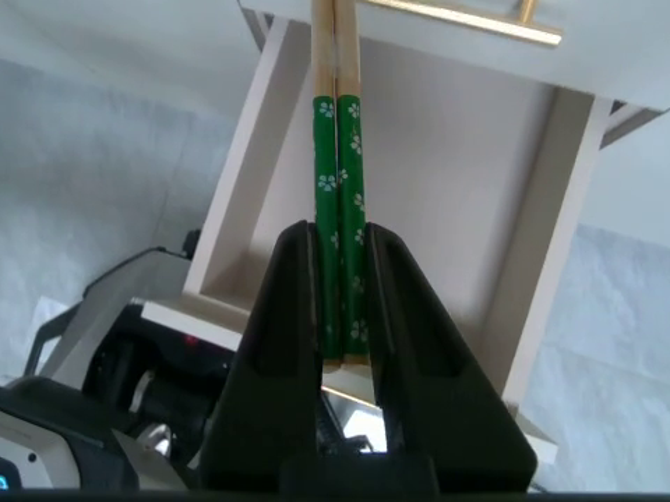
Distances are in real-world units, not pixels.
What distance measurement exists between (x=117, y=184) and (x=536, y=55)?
3.110 feet

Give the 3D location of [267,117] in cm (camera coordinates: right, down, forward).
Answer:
(-7.9, -15.5, 52.5)

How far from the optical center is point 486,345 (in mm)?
578

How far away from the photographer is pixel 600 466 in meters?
0.968

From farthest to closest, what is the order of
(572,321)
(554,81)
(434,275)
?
(572,321)
(434,275)
(554,81)

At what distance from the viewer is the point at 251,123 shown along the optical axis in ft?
1.604

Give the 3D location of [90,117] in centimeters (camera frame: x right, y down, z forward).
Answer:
(-59.6, -32.5, 107.1)

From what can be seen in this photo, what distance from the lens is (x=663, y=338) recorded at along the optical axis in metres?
0.959

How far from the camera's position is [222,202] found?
48.7 centimetres

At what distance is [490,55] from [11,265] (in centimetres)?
116.1

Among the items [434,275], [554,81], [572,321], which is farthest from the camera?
[572,321]

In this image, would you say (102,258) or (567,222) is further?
(102,258)

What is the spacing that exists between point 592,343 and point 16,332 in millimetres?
1319

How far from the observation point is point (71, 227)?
1.066 metres

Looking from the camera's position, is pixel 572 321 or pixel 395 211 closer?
pixel 395 211

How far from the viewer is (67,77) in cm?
98.4

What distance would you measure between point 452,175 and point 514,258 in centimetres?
13.9

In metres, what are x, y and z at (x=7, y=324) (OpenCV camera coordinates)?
(-0.812, 0.182, 1.079)

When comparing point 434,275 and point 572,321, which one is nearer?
point 434,275

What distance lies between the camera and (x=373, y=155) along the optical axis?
63.5 centimetres

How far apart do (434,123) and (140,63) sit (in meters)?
0.498

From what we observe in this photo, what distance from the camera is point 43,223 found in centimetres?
107.1

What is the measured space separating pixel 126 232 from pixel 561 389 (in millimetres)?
1022
